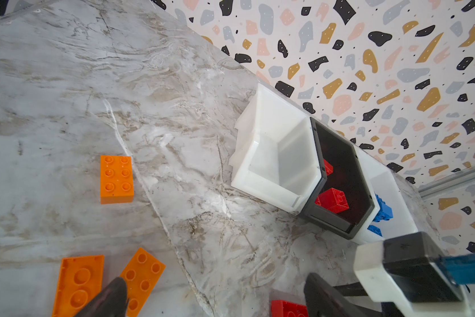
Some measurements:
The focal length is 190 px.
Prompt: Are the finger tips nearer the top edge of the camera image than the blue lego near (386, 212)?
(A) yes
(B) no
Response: B

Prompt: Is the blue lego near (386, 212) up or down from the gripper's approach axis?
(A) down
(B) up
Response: A

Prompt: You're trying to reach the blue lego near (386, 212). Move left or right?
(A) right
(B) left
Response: A

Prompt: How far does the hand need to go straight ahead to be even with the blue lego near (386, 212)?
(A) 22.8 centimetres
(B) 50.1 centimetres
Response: A

